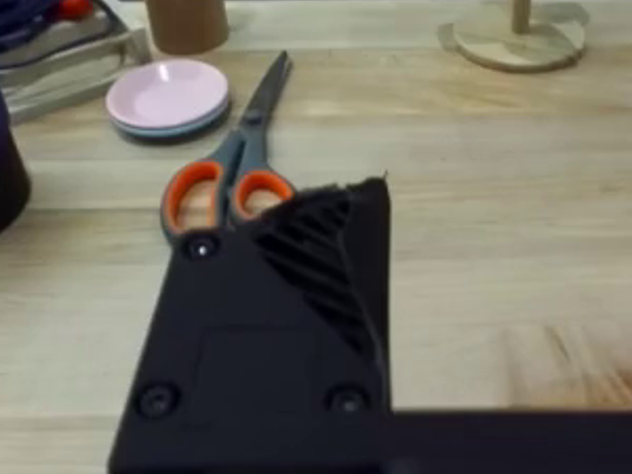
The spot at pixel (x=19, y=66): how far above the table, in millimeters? 22 millimeters
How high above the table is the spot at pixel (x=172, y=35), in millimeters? 16 millimeters
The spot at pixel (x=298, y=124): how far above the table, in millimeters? 0 millimeters
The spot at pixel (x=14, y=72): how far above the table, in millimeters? 19 millimeters
